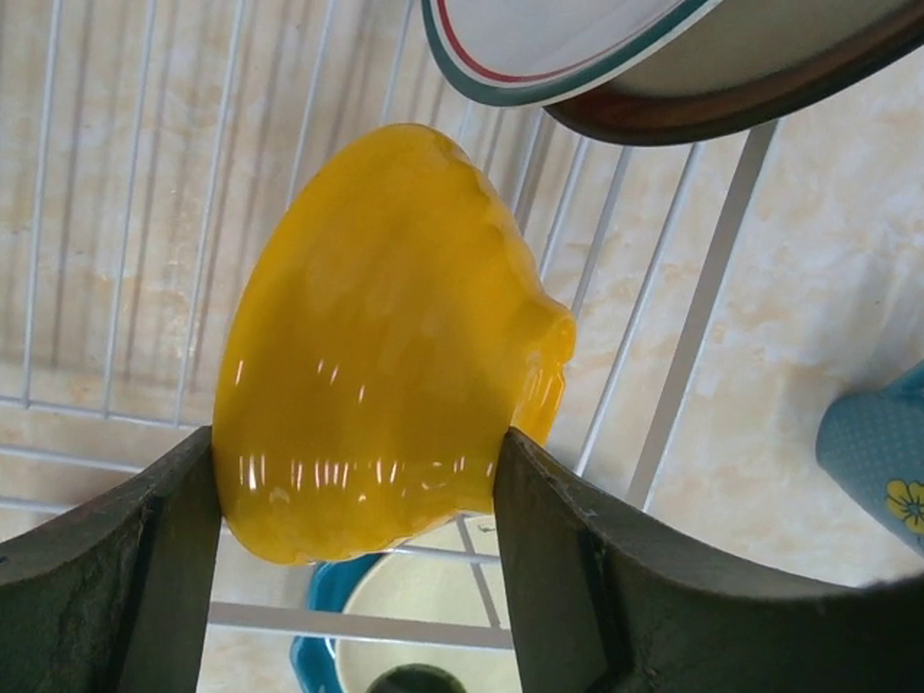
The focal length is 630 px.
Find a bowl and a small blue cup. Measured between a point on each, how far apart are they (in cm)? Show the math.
Bowl: pixel (387, 347), depth: about 12.8 cm
Small blue cup: pixel (907, 455), depth: about 28.8 cm
Offset across the image: about 25.0 cm
Depth offset = 28.8 - 12.8 = 16.0 cm
Distance = sqrt(offset across the image^2 + depth offset^2) = sqrt(25.0^2 + 16.0^2) = 29.7 cm
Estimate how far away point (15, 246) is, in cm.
25.6
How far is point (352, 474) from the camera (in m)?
0.13
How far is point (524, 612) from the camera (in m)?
0.11
